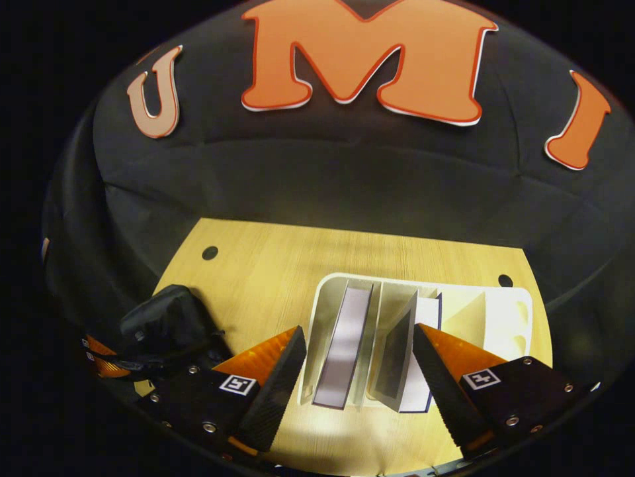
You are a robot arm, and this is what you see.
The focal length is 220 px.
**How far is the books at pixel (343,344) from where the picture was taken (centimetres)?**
18.6 centimetres

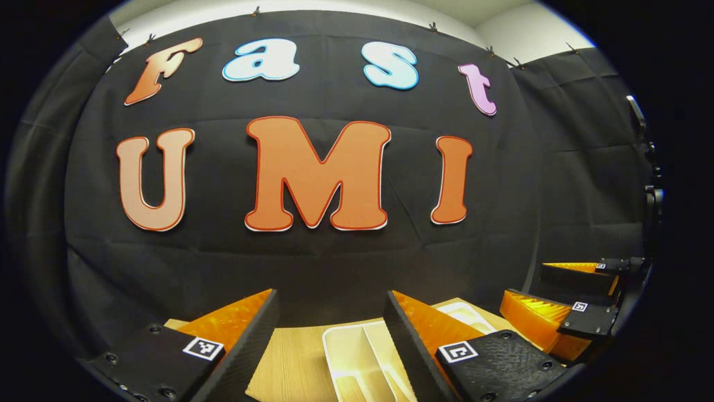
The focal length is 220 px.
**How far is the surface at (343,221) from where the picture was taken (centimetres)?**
52.4 centimetres

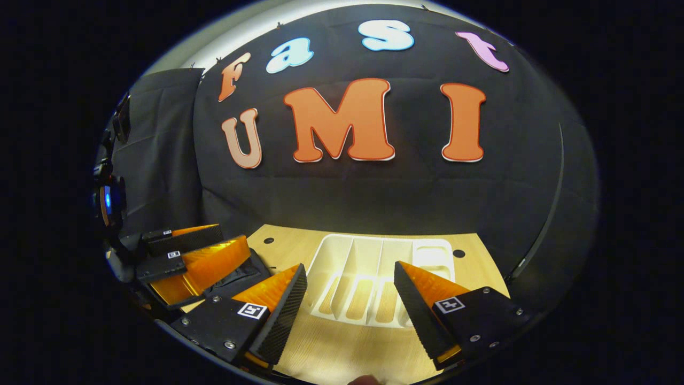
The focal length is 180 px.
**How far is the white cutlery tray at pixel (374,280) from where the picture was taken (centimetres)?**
49.0 centimetres

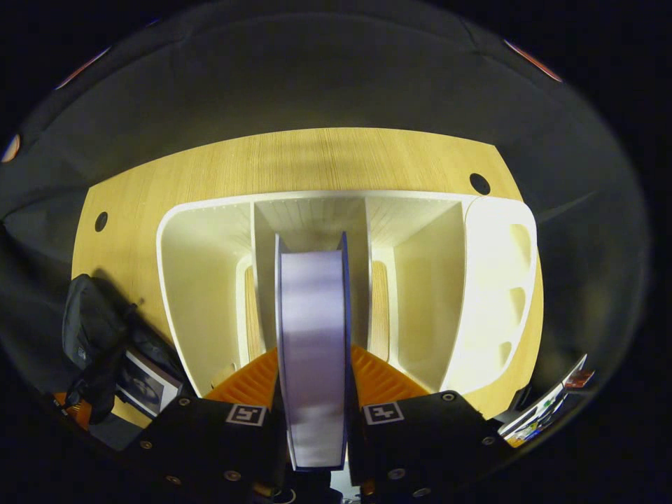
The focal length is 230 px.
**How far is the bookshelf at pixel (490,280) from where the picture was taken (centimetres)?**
16.4 centimetres

